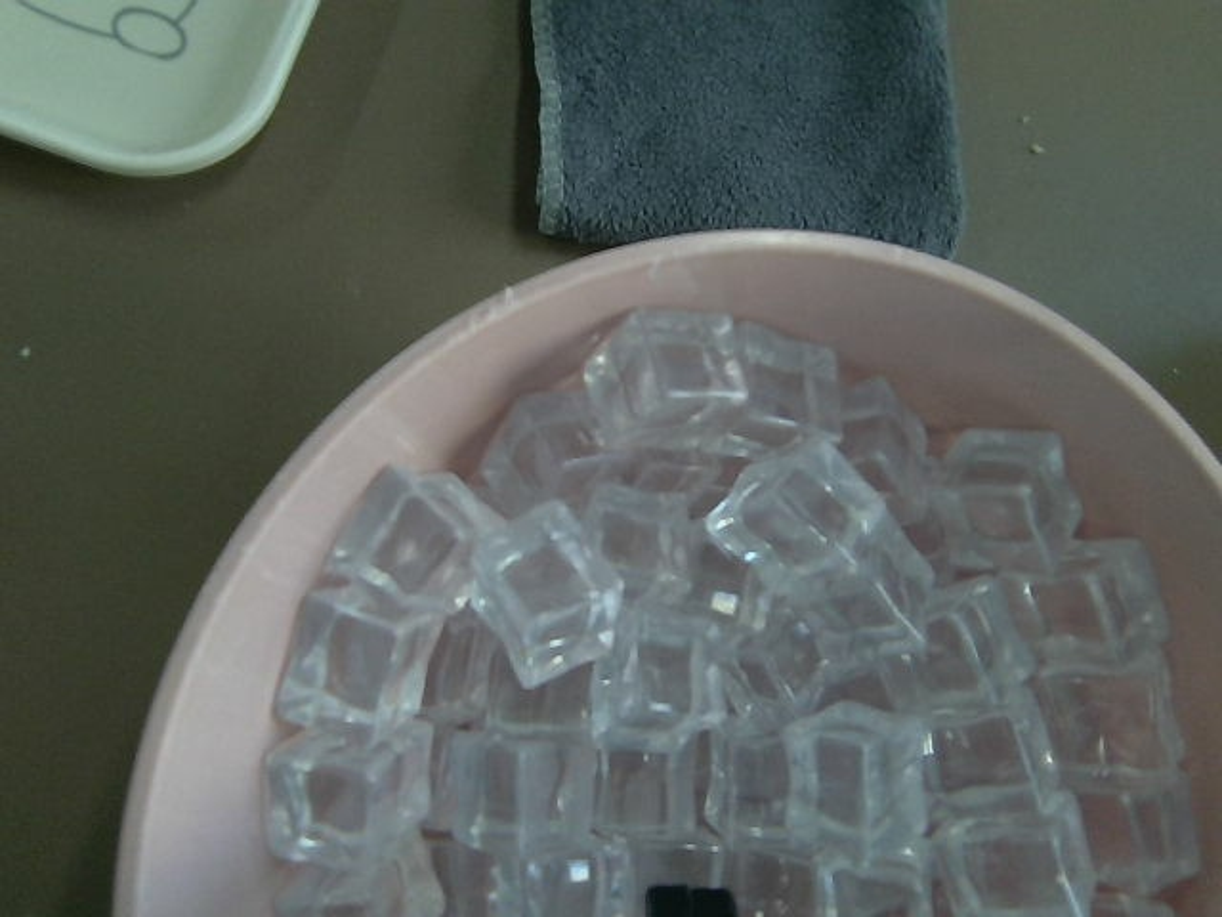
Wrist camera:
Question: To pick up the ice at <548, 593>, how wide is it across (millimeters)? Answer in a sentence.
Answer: To fit around the ice at <548, 593>, the fingers should spread 25 millimeters.

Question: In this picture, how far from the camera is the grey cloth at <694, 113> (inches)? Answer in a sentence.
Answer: Relative to the camera, the grey cloth at <694, 113> sits at a depth of 9.7 inches.

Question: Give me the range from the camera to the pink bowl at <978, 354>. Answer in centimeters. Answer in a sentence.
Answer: The distance from the camera to the pink bowl at <978, 354> is 17.1 centimeters.

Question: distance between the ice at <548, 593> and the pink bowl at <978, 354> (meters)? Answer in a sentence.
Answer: The actual distance between the ice at <548, 593> and the pink bowl at <978, 354> is close to 0.095 meters.

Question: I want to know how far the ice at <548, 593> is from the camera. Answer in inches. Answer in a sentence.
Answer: The camera sees the ice at <548, 593> at a depth of 6.6 inches.

